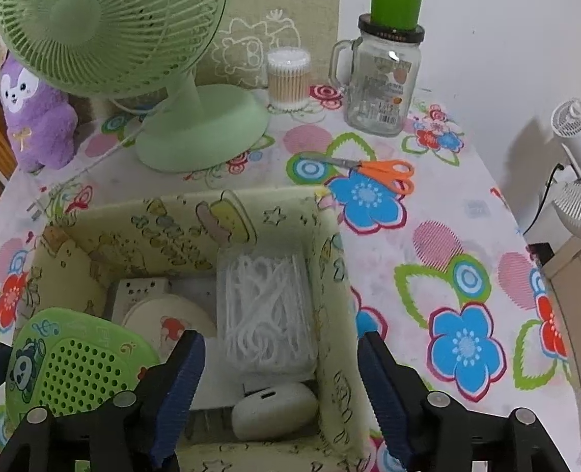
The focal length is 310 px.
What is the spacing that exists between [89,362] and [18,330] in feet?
0.276

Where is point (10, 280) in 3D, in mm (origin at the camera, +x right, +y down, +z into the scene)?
(-333, 46, 260)

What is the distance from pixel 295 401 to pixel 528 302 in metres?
0.249

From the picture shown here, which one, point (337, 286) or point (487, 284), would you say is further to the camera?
point (487, 284)

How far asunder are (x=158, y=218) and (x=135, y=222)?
1.7cm

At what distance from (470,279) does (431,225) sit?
67 mm

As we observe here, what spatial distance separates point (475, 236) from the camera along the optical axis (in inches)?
11.20

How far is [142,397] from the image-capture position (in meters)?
0.072

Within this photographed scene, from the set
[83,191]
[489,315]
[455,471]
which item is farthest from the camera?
[83,191]

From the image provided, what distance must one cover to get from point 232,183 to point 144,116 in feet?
0.741

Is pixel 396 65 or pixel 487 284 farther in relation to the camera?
pixel 396 65

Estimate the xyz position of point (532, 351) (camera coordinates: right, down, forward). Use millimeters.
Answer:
(228, 102, 213)

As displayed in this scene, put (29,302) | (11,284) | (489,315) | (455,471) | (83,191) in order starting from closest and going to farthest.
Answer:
(455,471)
(29,302)
(489,315)
(11,284)
(83,191)

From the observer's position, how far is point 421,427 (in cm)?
6.5

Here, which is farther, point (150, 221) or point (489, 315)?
point (489, 315)

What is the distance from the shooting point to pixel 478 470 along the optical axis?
0.526ft

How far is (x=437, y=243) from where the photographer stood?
0.280m

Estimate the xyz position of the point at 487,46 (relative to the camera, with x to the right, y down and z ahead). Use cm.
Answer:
(34.1, -33.4, 38.9)

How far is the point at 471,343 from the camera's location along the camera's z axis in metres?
0.223

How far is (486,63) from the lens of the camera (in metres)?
0.418

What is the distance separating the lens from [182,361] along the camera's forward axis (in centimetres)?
9.1

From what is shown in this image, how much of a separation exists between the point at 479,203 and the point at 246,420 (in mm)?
320

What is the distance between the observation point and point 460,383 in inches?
8.07
